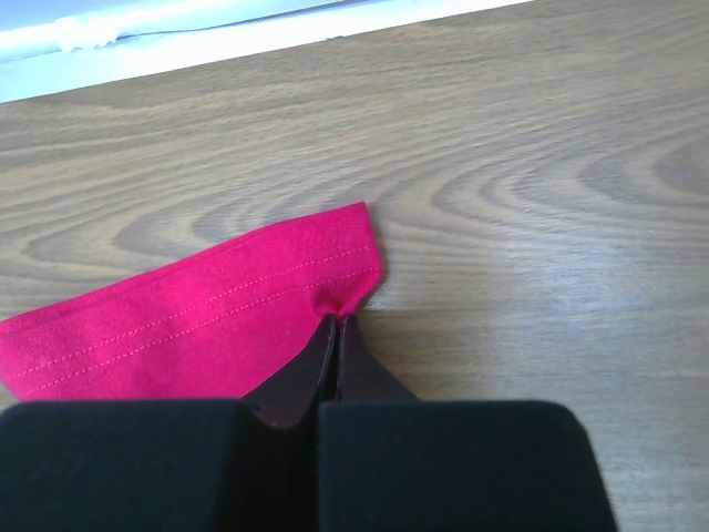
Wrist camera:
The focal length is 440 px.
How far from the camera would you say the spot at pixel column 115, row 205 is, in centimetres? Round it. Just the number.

17

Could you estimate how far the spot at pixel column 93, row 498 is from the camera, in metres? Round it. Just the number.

0.03

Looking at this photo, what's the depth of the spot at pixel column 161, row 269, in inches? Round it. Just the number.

7

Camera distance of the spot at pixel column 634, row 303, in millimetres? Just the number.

135

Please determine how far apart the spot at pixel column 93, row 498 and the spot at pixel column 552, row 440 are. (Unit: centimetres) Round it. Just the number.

3

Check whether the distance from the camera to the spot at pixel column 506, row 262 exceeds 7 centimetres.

yes

